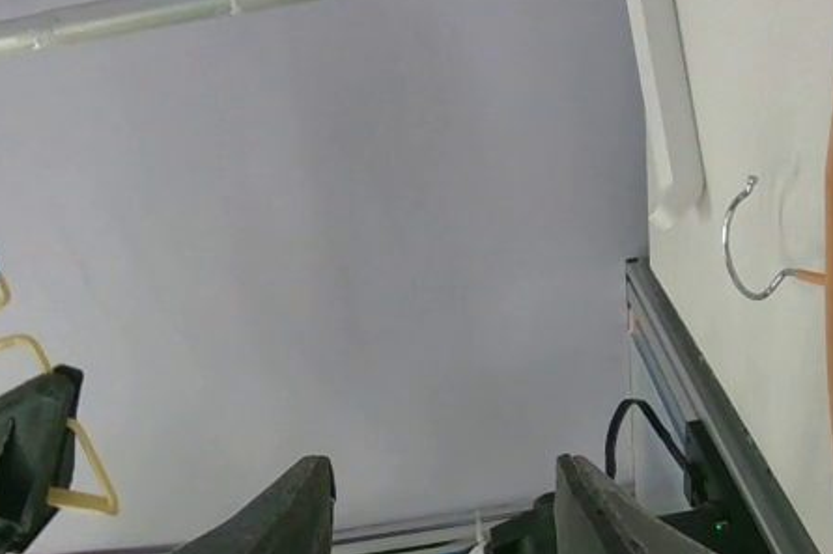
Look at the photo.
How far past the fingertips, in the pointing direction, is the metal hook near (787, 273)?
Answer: approx. 16.6 centimeters
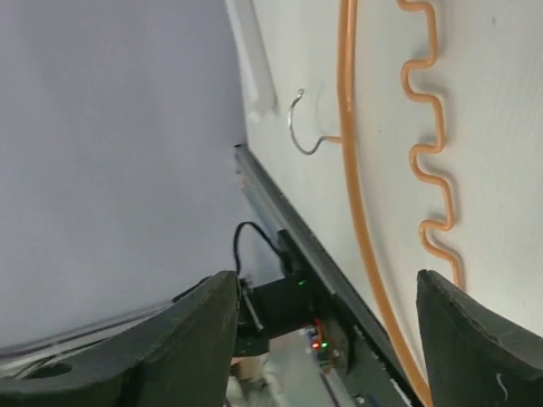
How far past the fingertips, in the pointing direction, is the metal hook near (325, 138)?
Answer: approx. 21.6 centimeters
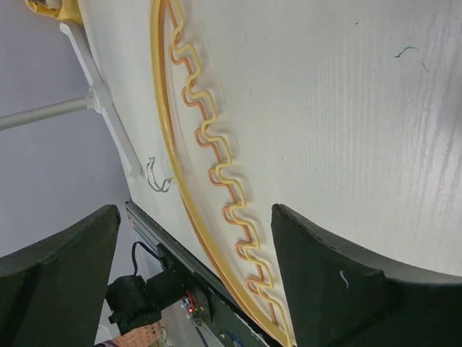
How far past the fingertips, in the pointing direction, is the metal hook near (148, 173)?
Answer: approx. 28.4 centimeters
